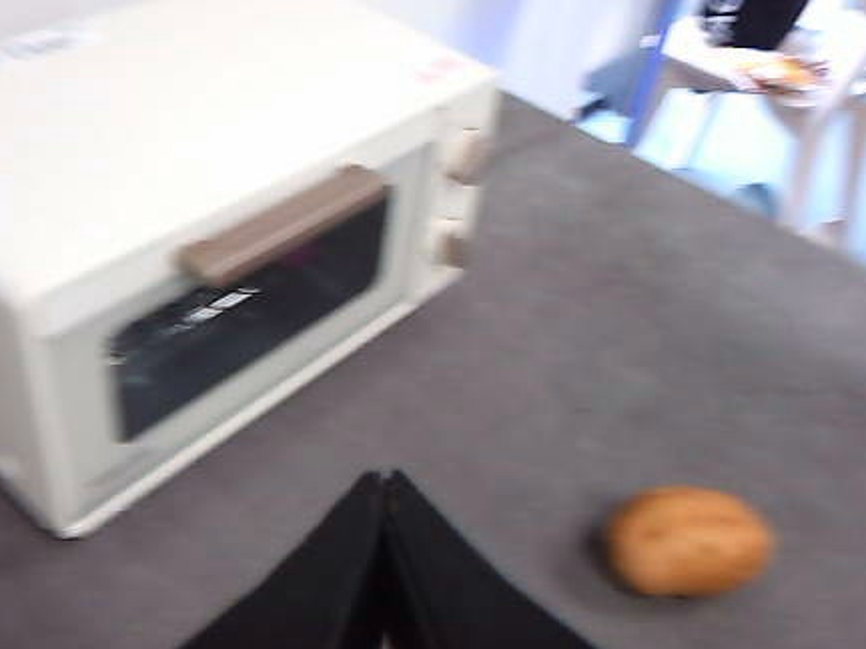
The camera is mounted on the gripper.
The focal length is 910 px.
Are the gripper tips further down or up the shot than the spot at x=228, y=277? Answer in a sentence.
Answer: In the shot, the gripper tips appear further down.
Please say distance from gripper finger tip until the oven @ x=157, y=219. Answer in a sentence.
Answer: The Euclidean distance from the gripper fingertips to the oven @ x=157, y=219 is 34.0 centimetres.
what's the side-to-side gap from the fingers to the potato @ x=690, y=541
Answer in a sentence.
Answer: To line the gripper up with the potato @ x=690, y=541, it needs to move 17.5 centimetres right.
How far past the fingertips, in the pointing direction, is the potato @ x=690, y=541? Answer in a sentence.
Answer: In the gripper's forward direction, the gap from the tips to the potato @ x=690, y=541 measures 33.9 centimetres.
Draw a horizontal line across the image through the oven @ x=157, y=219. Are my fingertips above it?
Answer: No.
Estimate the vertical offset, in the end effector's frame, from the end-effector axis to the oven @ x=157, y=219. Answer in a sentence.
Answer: The up/down move of the end effector in its own frame that lines it up with the oven @ x=157, y=219 is 3.7 centimetres down.
